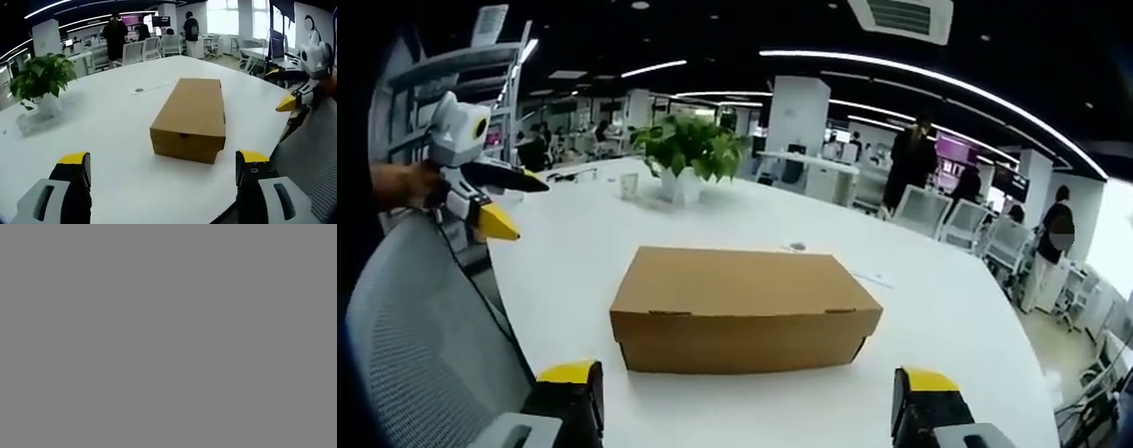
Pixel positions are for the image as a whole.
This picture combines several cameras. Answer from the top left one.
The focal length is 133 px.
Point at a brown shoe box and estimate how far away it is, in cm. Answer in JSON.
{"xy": [189, 118], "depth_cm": 28.1}
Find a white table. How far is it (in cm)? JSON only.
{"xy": [115, 134], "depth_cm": 38.1}
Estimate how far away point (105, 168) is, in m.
0.270
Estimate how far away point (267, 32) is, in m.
3.158
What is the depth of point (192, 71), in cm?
86.8
